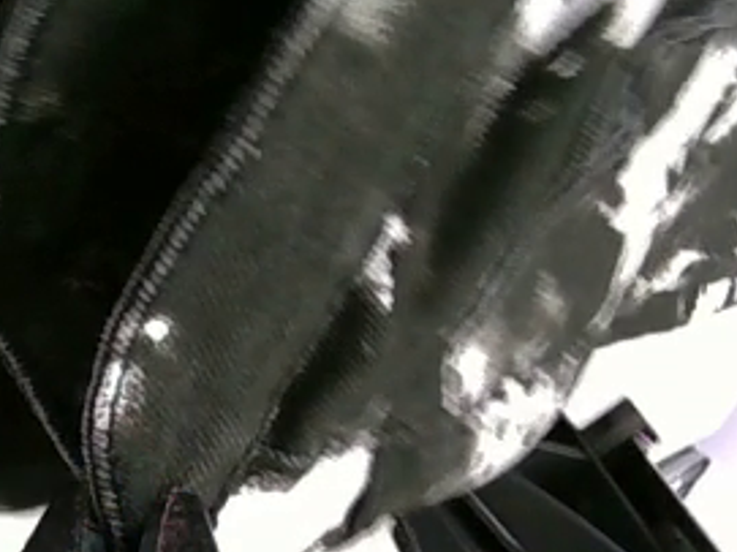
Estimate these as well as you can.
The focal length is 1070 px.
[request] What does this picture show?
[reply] It is a blurry close-up of shiny, dark, creased material with a stitched or ridged seam running along it.
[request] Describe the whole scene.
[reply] Dark, glossy material with folds and bright reflections fills most of the view, and a curved seam or ridged edge runs down its left side. Black parts, probably the gripper's, show along the bottom edge. The background visible at the lower right is very bright and washed out.
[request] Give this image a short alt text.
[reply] Close-up of shiny dark material
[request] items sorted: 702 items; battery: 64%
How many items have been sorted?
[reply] 702 items have been sorted.
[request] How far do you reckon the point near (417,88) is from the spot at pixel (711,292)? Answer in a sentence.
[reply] The spot at pixel (711,292) lies at a distance from the point near (417,88) of about 0.482 m.
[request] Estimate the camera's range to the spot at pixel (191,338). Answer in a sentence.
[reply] The spot at pixel (191,338) sits 0.146 m from the camera.
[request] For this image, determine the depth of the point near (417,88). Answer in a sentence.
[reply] The range from the camera to the point near (417,88) is 0.172 m.
